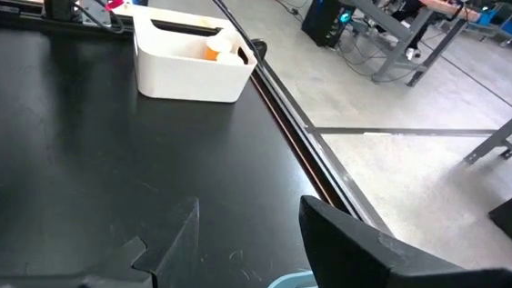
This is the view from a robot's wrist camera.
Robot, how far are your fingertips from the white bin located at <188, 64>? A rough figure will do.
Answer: 0.38 metres
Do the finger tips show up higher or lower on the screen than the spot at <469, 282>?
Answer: higher
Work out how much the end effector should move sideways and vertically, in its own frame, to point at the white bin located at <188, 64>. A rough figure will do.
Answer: 0.07 metres to the left, 0.04 metres up
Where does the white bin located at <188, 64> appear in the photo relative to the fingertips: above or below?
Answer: above
